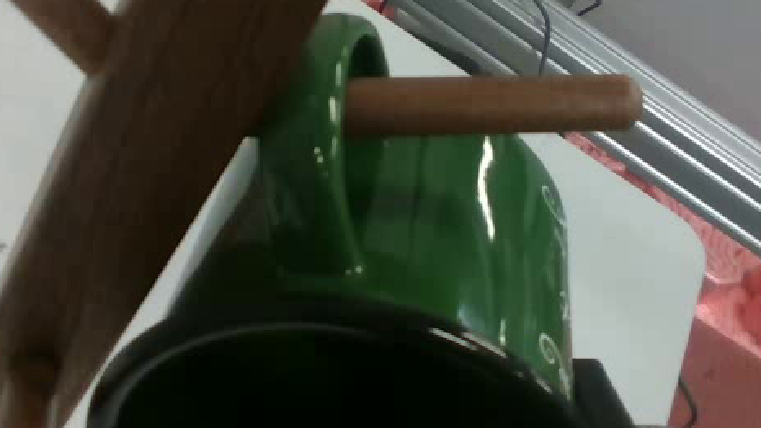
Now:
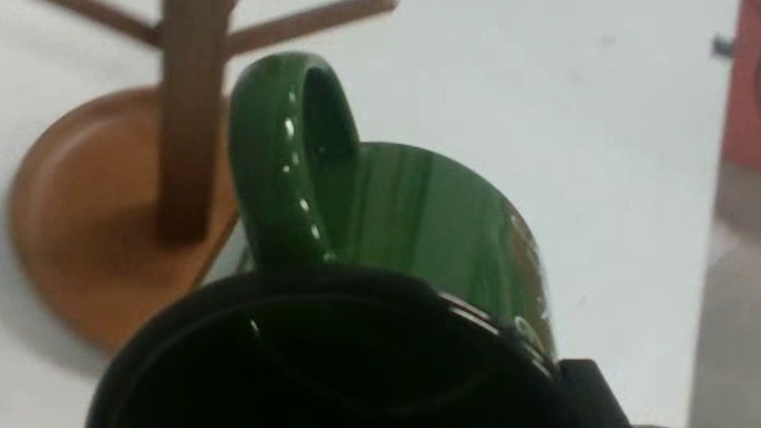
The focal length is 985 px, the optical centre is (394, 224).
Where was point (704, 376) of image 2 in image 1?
out of view
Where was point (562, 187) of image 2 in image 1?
out of view
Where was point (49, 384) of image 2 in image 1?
out of view
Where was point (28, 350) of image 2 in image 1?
out of view
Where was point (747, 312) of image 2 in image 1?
out of view
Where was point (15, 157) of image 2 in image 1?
out of view
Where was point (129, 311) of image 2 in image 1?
out of view
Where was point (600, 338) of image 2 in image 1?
out of view
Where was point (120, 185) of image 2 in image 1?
out of view
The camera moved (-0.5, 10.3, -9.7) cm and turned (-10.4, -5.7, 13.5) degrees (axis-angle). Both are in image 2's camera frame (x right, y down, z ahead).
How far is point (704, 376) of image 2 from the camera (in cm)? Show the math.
In image 1: out of view, so can't triangulate
Estimated depth ≈ 115.9 cm
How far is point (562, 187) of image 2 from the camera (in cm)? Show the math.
In image 1: out of view, so can't triangulate
Estimated depth ≈ 52.7 cm
